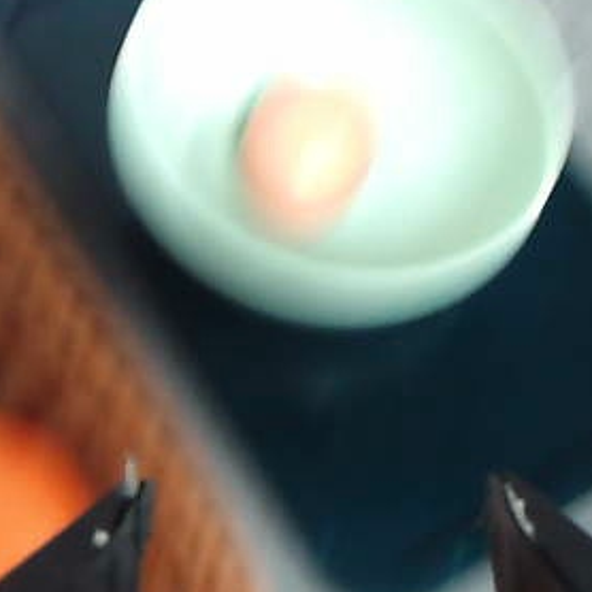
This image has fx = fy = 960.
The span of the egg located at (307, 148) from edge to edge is 1.8 inches.
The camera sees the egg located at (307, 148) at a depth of 13.1 inches.
